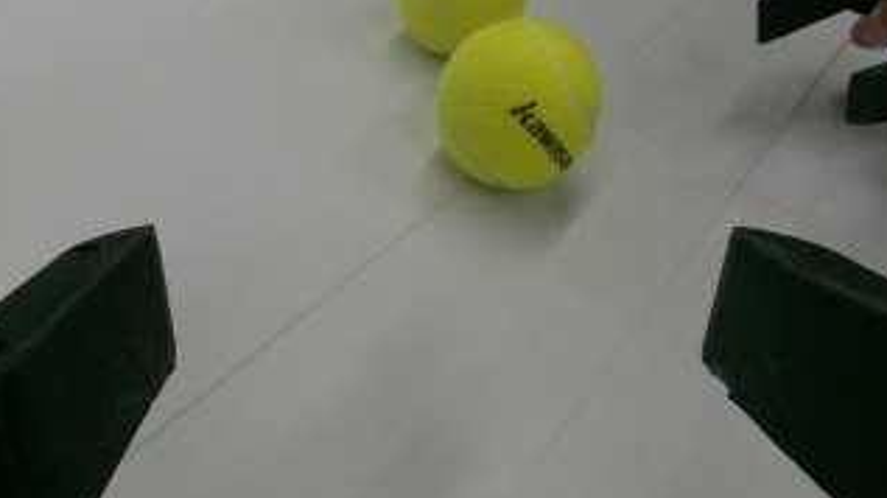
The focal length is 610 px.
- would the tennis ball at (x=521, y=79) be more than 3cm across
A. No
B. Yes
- B
